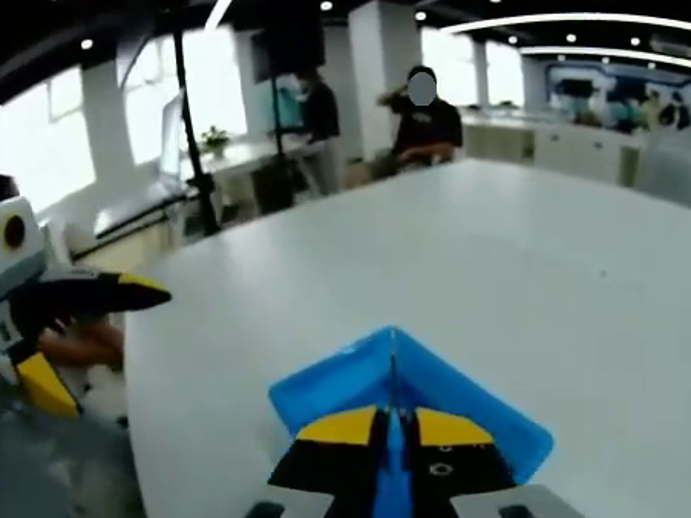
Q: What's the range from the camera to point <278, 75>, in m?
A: 1.600 m
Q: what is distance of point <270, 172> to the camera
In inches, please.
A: 94.8 in
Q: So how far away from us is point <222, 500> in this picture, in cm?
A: 18.9 cm
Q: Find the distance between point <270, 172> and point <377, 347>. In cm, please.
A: 234.3 cm
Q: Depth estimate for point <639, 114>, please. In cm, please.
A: 283.3 cm
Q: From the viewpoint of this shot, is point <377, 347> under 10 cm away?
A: no
